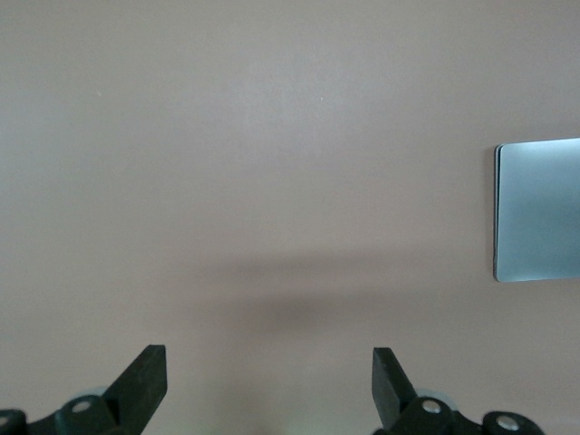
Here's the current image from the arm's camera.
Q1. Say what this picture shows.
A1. Two dark gripper fingers reach in at the bottom over a plain pale surface, with a flat silvery-blue object with rounded corners partly in view at the right.

Q2. How big is the depth gap between pixel column 101, row 365 and pixel column 485, row 28 (inches)? Just the number.
A2. 3.7

Q3. Is the laptop lid at column 539, row 211 in excess of 10 in from the lens?
A3. yep

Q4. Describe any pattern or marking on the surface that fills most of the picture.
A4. The surface is plain and smooth, with only soft shadows and faint reflections on it.

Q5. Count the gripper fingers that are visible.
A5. Two gripper fingers

